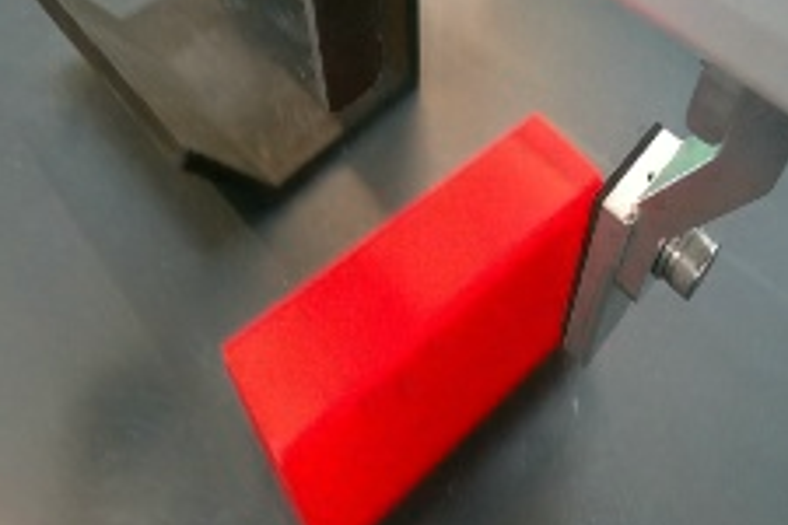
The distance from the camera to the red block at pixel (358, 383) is 11.9 cm.
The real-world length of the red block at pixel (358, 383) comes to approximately 9.9 cm.
